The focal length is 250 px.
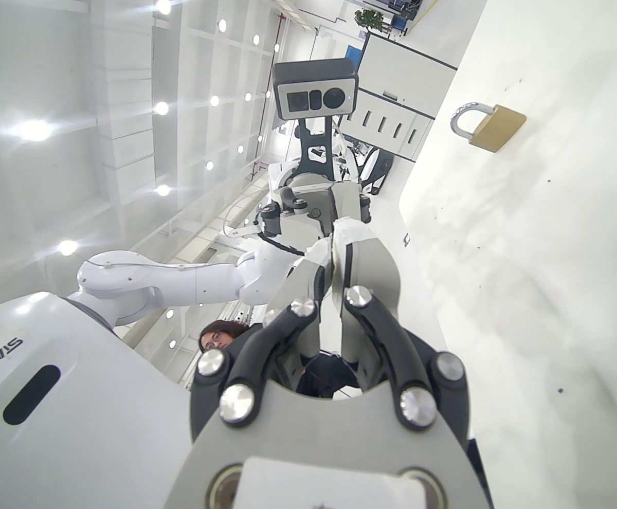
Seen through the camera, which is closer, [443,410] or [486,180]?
[443,410]

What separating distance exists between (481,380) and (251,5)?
6687 millimetres

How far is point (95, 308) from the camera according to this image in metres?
0.439

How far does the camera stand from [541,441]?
13.4cm

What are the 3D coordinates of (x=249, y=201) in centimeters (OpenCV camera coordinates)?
(-145.0, -137.4, 625.7)

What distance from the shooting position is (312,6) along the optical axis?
4998 millimetres

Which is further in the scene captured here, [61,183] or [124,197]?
[124,197]

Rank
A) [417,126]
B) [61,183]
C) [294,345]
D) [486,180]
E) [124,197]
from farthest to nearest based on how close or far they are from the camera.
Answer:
[124,197] > [61,183] > [417,126] > [486,180] > [294,345]

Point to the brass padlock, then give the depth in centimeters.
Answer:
[489, 125], 22.6 centimeters

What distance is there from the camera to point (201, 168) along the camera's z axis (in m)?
5.077

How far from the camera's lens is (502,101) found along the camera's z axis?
0.251 m

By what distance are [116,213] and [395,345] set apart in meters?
4.745

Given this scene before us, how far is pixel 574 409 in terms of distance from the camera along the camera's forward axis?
0.395ft

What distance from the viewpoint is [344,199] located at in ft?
0.628

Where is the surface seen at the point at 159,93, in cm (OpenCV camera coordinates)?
(-227.3, -244.1, 352.0)

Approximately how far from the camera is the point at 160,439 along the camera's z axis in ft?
1.052

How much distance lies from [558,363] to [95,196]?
4534mm

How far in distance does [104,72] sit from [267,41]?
403.1 cm
